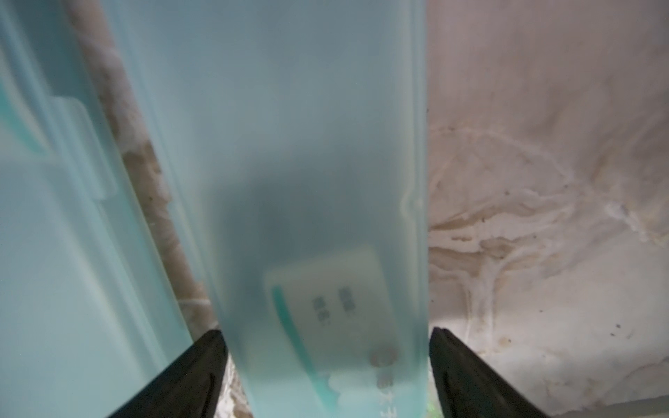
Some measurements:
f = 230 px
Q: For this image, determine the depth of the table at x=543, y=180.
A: 9.4 centimetres
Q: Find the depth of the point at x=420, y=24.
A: 7.3 centimetres
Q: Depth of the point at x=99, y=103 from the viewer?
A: 7.1 centimetres
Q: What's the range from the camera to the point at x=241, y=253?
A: 8.5 centimetres
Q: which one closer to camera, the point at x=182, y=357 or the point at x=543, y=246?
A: the point at x=182, y=357
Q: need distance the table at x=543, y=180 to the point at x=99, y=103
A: 15.8 centimetres
